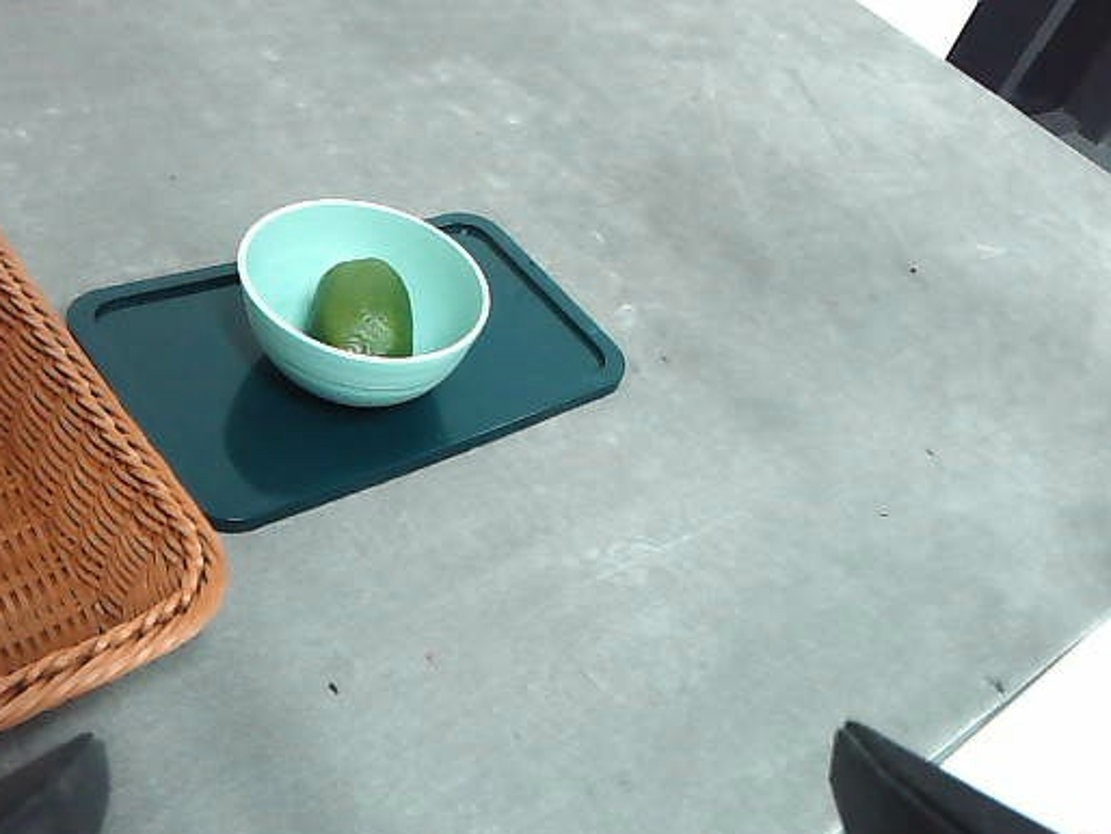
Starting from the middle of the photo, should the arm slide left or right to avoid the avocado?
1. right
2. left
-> 1
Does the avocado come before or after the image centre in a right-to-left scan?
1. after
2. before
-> 1
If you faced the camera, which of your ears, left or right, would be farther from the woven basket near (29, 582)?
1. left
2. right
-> 1
